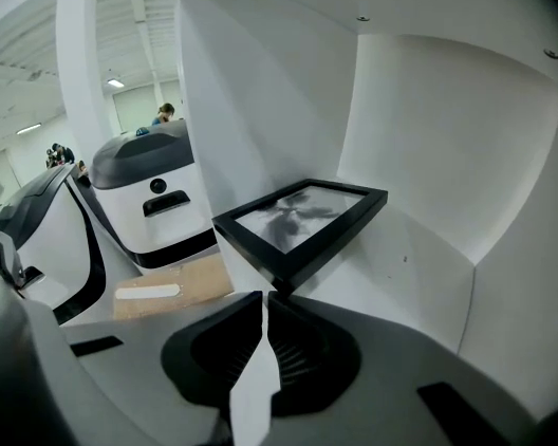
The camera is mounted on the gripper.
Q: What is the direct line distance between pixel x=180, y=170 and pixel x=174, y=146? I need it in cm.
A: Roughly 8.0 cm.
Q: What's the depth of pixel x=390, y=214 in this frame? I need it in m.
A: Close to 0.196 m.
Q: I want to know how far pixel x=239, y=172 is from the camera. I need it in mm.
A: I'd estimate 155 mm.
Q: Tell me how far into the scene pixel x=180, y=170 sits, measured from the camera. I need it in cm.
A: About 44.5 cm.
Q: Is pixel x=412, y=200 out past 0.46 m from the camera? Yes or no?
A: no
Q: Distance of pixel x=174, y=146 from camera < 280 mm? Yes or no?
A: no
